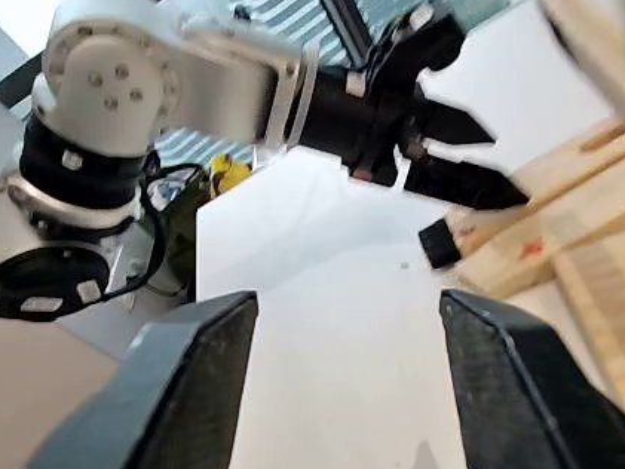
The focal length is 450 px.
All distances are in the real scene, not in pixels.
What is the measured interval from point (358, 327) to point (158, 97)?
0.177m

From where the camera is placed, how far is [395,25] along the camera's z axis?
24.7 centimetres

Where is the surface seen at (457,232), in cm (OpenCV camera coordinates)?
(9.5, -0.1, 28.8)

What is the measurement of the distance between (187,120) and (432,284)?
0.575 feet

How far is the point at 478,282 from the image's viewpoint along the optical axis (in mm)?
252

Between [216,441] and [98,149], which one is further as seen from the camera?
[98,149]

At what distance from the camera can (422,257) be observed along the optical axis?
0.309 metres

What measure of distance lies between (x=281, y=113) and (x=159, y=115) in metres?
0.063

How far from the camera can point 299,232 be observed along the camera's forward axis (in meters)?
0.417

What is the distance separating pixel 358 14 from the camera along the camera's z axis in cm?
136.3

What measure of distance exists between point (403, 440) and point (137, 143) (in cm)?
21.0

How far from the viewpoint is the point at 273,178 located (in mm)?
521

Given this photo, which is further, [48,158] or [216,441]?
[48,158]

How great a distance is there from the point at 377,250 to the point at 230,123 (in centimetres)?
14.5

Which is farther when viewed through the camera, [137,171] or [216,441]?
[137,171]

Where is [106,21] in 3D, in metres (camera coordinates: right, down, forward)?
(-0.091, -0.094, 0.218)

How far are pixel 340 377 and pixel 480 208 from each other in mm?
135

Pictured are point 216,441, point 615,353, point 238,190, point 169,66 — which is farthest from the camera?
point 238,190

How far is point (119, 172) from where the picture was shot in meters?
0.266

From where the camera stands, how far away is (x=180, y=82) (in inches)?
9.45

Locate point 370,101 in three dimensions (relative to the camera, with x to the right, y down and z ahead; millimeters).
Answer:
(33, -73, 255)

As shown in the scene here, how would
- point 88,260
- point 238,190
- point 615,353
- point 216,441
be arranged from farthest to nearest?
point 238,190
point 88,260
point 615,353
point 216,441

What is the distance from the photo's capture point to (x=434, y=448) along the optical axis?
0.210 metres
